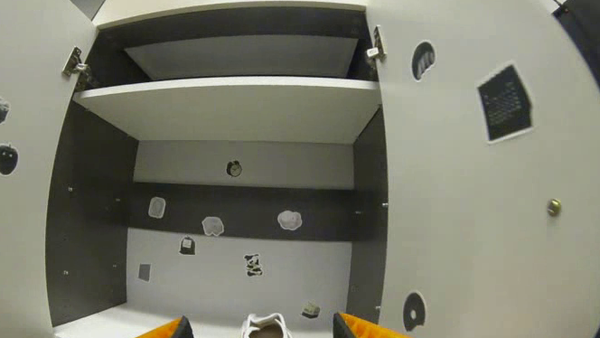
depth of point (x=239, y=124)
around 52.7 cm
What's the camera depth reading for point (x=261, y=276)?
around 58.6 cm
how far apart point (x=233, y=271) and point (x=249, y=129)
around 35.0 cm
